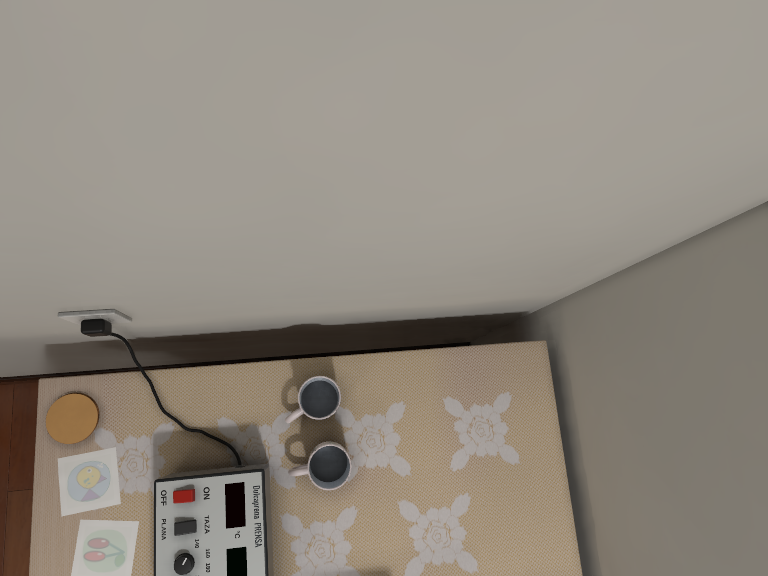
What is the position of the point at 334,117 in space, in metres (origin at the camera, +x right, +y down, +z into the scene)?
(-0.032, -0.112, 0.353)

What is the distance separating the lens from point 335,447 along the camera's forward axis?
1.029 m

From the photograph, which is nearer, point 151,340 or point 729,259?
point 729,259

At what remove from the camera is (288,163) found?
0.411 metres

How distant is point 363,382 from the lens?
3.503 ft

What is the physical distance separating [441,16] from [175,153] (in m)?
0.212

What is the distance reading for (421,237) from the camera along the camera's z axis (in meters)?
0.623

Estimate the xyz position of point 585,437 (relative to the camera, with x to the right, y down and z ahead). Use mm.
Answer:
(394, 292, 1052)

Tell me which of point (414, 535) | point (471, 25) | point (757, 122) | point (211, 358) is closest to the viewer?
point (471, 25)

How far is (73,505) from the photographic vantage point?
95.8 cm

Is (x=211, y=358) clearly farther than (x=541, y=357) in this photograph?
Yes

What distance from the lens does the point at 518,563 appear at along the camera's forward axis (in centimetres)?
102.5

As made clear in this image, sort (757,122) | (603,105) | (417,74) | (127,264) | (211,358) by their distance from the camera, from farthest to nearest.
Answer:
(211,358) → (127,264) → (757,122) → (603,105) → (417,74)

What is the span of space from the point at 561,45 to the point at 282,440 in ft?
2.921

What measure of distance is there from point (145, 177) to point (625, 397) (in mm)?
815

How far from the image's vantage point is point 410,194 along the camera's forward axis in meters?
0.493

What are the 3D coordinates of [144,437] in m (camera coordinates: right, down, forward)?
(-0.444, 0.277, 0.998)

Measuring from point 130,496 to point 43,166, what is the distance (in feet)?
2.564

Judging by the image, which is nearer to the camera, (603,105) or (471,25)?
(471,25)

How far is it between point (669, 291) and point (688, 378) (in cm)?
12.5

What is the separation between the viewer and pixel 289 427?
1032 mm

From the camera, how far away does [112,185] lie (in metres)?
0.421

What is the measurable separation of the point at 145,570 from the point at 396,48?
1005 mm
